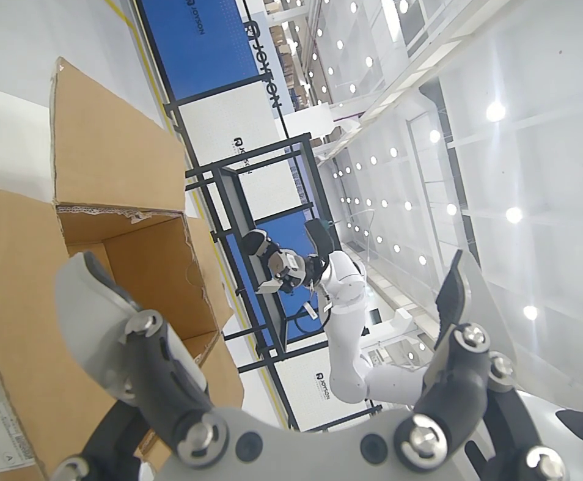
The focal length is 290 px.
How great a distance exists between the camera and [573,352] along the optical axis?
4.034m

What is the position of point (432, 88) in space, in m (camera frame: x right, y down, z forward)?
(2.637, -2.864, 5.242)

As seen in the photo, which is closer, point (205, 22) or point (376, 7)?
point (205, 22)

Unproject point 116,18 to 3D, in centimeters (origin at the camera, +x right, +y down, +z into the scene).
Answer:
(-150.7, -190.2, 248.3)

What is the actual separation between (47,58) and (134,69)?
1242mm

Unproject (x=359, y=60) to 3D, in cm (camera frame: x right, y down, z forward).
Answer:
(136.8, -367.8, 580.6)

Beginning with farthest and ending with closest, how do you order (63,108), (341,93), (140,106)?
1. (341,93)
2. (140,106)
3. (63,108)

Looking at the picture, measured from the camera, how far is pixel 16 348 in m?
0.149

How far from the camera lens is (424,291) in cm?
649.8

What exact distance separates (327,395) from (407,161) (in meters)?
4.803

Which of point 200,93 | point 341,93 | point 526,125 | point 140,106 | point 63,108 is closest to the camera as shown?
point 63,108

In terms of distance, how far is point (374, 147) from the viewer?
6640 millimetres

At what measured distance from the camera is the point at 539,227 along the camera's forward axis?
4.179 metres

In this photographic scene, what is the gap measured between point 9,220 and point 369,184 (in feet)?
23.704

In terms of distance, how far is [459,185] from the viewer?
5.252 metres

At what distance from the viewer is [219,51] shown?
9.788 ft

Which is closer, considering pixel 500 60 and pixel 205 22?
pixel 205 22

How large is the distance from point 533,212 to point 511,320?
78.56 inches

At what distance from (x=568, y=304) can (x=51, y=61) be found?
6.362 m

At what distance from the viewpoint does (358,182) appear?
7.008 metres

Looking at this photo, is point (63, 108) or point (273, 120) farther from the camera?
point (273, 120)

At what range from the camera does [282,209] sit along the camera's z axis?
331.9 cm

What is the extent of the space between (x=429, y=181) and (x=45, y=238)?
6300mm
